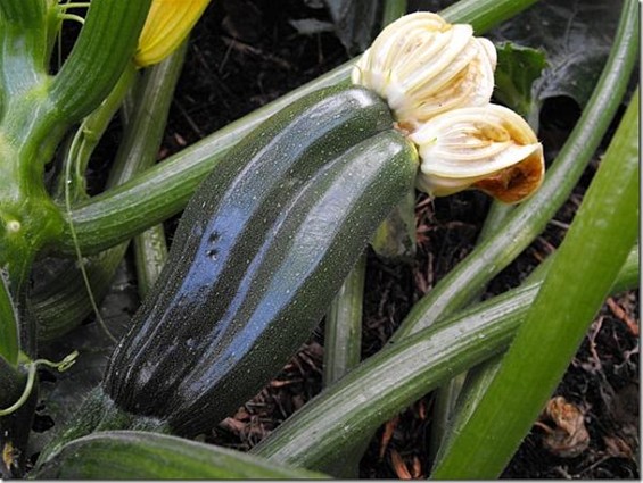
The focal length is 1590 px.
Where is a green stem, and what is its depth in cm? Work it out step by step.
Pixel: (555, 313)
Edges: (470, 476), (637, 94)
Apparent span = sqrt((637 - 470)^2 + (476 - 94)^2) = 417 px
True span ≈ 14.2 cm
Depth = focal length * true span / apparent span = 1590 * 14.2 / 417 = 54.1 cm
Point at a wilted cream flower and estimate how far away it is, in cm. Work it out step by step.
Pixel: (427, 67)
Edges: (353, 69), (494, 66)
Apparent span = sqrt((494 - 353)^2 + (69 - 66)^2) = 141 px
True span ≈ 6.0 cm
Depth = focal length * true span / apparent span = 1590 * 6.0 / 141 = 67.7 cm
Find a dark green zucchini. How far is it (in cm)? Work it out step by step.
Pixel: (256, 261)
Edges: (48, 452), (382, 101)
Apparent span = sqrt((382 - 48)^2 + (452 - 101)^2) = 485 px
True span ≈ 19.6 cm
Depth = focal length * true span / apparent span = 1590 * 19.6 / 485 = 64.3 cm
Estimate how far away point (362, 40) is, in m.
0.868
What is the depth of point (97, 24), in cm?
64.5
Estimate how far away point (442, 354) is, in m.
0.686
